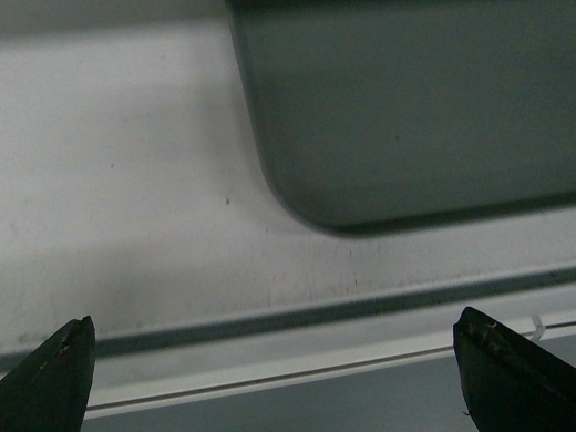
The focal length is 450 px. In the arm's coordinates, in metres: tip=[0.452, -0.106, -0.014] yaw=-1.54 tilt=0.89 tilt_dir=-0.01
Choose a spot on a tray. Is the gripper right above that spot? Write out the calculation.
Tray: at (410, 100)
Spot straight below the gripper: (255, 353)
Error right in the image ≈ 0.068 m
Error up in the image ≈ 0.099 m
Image right, in the arm's axes = (cos(yaw), sin(yaw)) = (cos(-1.54), sin(-1.54)) = (0.031, -1.000)
Image up, in the arm's axes = (-sin(yaw), cos(yaw)) = (1.000, 0.031)
Move = error right * image right + error up * image up = 0.068 * (0.031, -1.000) + 0.099 * (1.000, 0.031) = (0.101, -0.065) m
Goal = tip + move = (0.452, -0.106) + (0.101, -0.065) = (0.553, -0.171) m
Length of the move = sqrt(0.101^2 + (-0.065)^2) = 0.120 m
Lined up (within 0.02 m)? 0.120 >= 0.02, so no
